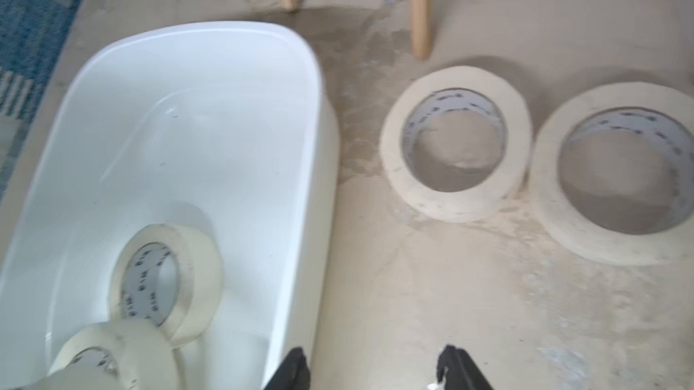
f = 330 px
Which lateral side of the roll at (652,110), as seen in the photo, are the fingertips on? left
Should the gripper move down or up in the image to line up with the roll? up
